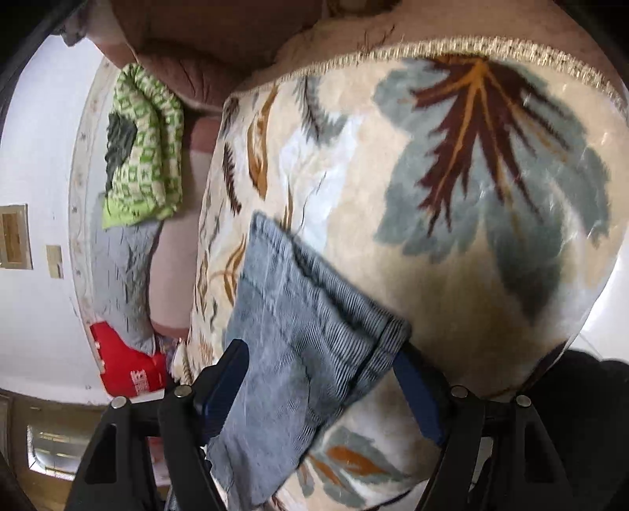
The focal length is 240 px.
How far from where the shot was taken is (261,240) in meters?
0.215

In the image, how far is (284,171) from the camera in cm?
21.7

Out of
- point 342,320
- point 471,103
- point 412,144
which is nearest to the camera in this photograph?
point 471,103

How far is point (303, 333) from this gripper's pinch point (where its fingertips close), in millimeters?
41

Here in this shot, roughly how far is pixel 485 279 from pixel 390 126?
10.1 centimetres

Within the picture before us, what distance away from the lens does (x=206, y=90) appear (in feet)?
1.482

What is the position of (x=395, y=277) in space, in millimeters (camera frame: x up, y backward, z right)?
(0, -123, 41)

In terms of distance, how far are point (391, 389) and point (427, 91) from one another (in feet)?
0.565

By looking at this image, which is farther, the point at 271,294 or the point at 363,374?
the point at 271,294

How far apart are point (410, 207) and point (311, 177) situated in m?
0.095

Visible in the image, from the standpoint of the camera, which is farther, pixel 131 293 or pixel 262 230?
pixel 131 293

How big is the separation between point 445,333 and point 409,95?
13.4 centimetres

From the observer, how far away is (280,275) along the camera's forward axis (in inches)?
7.51

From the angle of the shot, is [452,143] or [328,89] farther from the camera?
[328,89]

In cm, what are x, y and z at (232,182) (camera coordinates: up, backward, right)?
(16.0, -37.2, -14.6)

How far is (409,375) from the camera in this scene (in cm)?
8.9

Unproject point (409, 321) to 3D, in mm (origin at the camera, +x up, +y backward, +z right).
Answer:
(-23, -115, 47)

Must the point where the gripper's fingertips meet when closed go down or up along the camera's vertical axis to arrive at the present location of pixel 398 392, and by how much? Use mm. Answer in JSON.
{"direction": "down", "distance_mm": 28}

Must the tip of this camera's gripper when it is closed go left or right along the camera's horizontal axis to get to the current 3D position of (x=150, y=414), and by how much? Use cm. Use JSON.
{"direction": "left", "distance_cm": 6.1}

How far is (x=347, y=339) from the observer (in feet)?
0.433

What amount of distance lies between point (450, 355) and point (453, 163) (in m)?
0.092

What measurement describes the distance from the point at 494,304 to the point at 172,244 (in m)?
0.765

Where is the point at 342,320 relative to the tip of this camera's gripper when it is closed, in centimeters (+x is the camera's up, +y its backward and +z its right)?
(1.1, -0.9, 1.3)

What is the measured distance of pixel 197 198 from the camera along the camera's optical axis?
0.600m

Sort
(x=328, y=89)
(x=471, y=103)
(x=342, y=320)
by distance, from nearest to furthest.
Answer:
(x=471, y=103), (x=342, y=320), (x=328, y=89)

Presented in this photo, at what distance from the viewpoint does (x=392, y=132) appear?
119 millimetres

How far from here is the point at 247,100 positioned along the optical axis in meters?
0.364
